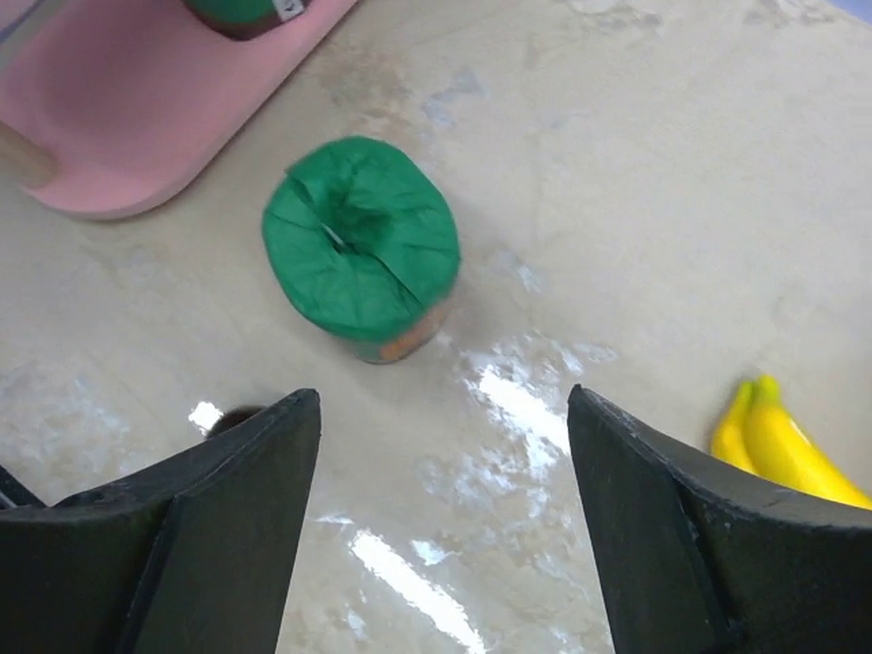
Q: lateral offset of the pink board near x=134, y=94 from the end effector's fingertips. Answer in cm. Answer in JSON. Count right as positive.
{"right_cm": -24.4}
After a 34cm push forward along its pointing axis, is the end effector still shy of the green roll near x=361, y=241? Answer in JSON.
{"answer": false}
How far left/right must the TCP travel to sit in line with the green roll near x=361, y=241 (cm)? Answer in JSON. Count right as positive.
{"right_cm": -4.7}
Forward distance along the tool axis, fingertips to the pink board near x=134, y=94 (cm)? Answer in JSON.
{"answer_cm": 32.8}
